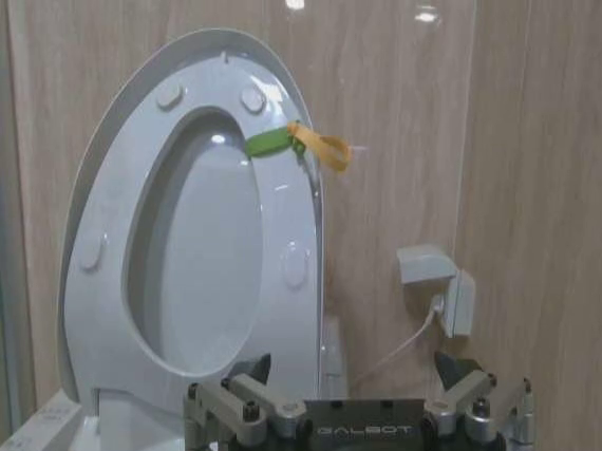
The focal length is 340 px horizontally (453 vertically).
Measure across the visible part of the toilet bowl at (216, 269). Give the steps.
Real size ≈ 37.7 cm
Edges: (62, 265), (321, 272)
Apparent size = √((321 - 62)² + (272 - 265)²) = 259 px
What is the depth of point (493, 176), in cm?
63.4
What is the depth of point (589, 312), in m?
0.37
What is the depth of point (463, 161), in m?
0.80
